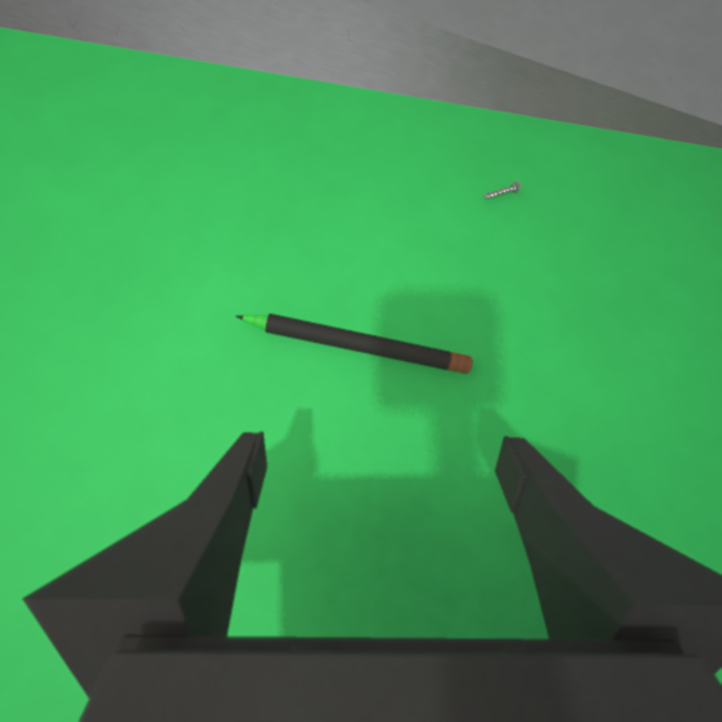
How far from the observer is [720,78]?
1673mm

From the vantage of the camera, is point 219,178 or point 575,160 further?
point 575,160

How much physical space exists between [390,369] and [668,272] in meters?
0.196

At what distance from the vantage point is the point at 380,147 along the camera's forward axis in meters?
0.259

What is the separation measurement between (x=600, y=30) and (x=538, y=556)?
7.523ft

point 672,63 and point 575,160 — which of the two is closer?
point 575,160

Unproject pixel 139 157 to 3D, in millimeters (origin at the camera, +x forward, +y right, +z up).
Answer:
(227, -123, 113)

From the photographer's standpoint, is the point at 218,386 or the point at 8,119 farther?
the point at 8,119

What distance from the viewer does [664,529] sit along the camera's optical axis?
0.195 metres

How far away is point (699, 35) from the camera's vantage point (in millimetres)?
1774

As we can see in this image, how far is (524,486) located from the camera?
0.360 feet

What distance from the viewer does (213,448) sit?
0.177m

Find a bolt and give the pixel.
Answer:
(512, 187)

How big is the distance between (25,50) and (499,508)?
0.368 meters

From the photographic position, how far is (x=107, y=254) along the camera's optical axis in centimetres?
20.3

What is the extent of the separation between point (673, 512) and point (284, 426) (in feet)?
0.631

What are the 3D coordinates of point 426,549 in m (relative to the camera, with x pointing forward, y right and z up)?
(0.175, 0.028, -0.081)

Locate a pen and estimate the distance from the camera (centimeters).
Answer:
[360, 342], 19.6 centimeters

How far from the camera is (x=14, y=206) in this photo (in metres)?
0.205
